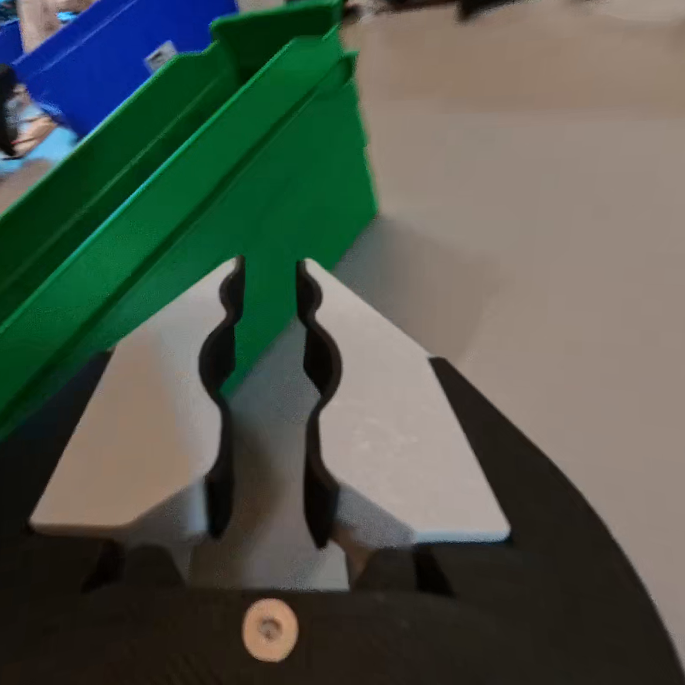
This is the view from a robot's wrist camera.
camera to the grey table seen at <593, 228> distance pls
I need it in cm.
Roughly 25.4 cm from the viewpoint.

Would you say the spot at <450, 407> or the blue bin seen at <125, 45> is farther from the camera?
The blue bin seen at <125, 45>.

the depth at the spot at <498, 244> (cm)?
About 26.7 cm.

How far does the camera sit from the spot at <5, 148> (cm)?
Approximately 56.0 cm.

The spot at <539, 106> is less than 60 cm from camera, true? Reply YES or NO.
YES

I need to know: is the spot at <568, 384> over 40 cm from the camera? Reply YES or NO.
NO

